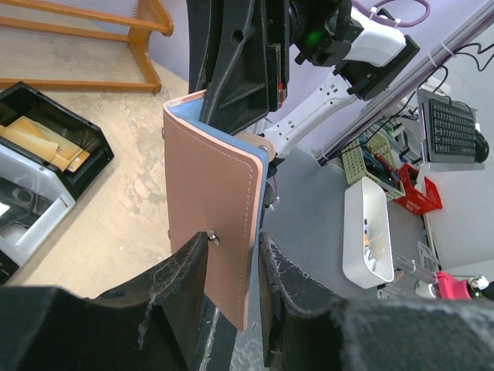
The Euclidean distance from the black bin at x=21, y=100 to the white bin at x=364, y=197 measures 83.6cm.
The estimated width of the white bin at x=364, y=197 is 13.0cm.
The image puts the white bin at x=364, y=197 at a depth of 88.3cm.
